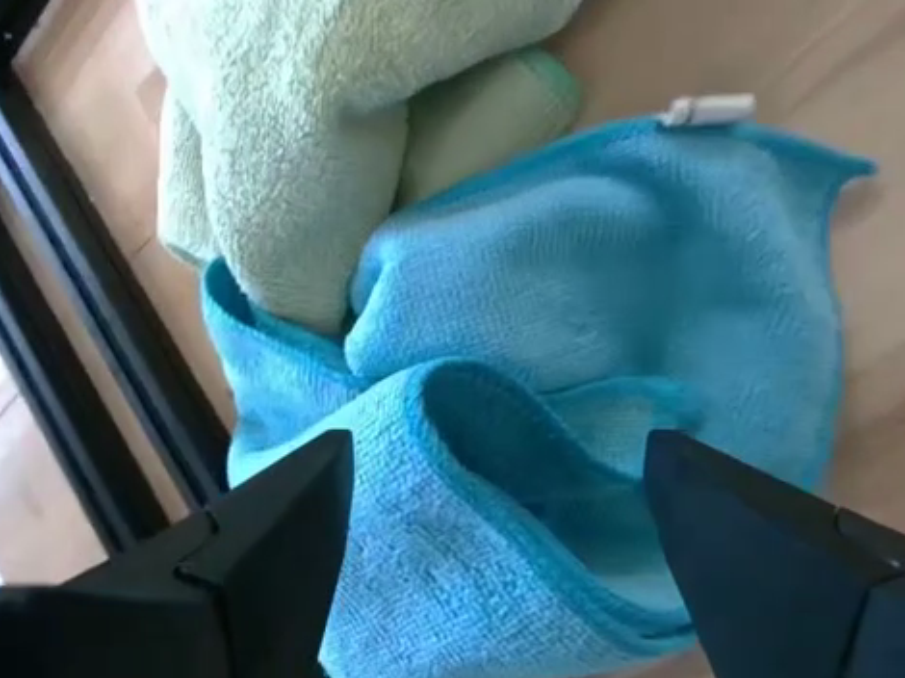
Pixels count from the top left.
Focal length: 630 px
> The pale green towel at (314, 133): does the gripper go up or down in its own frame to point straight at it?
It's up.
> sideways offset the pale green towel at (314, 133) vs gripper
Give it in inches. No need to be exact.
2 inches to the left, roughly.
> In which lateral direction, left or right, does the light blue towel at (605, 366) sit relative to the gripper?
From what I can see, right.
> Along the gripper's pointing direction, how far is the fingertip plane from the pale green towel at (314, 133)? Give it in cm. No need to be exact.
The pale green towel at (314, 133): 8 centimetres.
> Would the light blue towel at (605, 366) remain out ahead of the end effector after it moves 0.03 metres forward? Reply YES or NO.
YES
